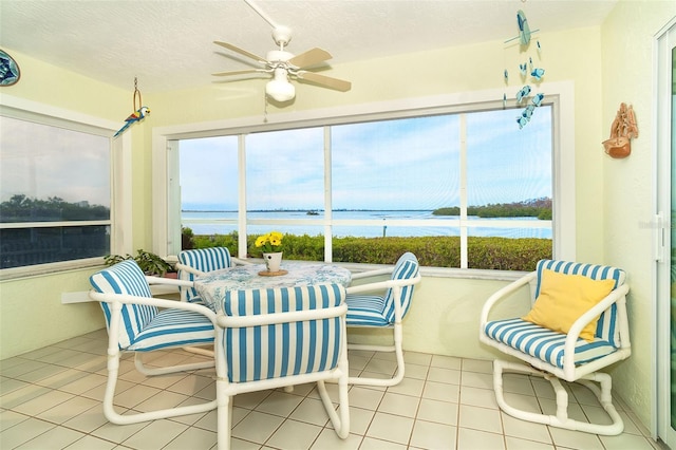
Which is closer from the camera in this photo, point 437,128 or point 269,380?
point 269,380

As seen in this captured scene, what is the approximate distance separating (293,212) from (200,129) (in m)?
1.42

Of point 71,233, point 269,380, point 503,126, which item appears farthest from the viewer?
point 71,233

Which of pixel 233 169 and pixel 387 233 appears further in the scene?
pixel 233 169

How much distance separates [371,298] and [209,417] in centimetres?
144

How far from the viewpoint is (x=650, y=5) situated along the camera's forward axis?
188 centimetres

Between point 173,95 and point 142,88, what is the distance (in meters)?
0.33

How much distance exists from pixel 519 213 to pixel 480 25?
1507 millimetres

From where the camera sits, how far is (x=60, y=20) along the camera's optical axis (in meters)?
2.51

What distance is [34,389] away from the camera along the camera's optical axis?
8.07ft

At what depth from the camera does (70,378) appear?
2.63m

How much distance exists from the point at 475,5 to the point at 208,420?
10.4 feet

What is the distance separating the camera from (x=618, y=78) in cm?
226

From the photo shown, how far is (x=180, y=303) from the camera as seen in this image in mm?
2031

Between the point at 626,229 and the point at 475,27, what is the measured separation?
5.78ft

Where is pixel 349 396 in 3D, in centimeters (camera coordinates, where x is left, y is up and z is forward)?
(-8, -117, 234)

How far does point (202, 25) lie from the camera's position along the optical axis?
2.56 m

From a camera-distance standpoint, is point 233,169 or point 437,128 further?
point 233,169

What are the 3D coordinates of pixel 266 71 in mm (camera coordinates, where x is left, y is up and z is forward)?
(467, 1006, 2248)

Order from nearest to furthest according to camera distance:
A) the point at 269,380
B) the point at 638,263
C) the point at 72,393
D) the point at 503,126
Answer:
1. the point at 269,380
2. the point at 638,263
3. the point at 72,393
4. the point at 503,126

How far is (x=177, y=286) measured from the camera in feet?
10.1

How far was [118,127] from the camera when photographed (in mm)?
3881

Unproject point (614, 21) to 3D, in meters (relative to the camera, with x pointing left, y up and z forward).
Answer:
(-1.87, 1.37, 2.32)
